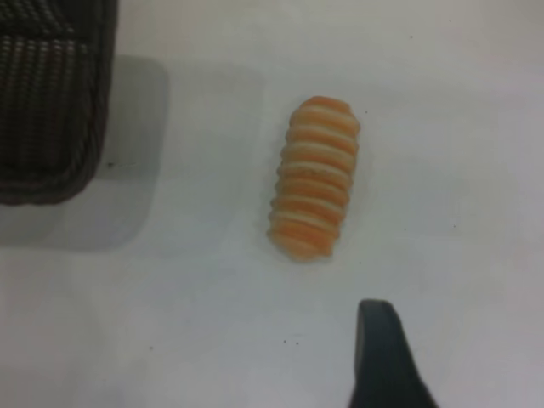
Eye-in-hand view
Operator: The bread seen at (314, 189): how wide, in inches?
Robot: about 2.5 inches
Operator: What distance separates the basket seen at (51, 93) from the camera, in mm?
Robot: about 484 millimetres
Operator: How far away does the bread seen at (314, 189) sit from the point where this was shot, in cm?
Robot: about 41.2 centimetres
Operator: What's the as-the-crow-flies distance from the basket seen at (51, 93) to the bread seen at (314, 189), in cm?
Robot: about 26.4 centimetres
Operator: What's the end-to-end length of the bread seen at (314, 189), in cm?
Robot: about 14.5 centimetres
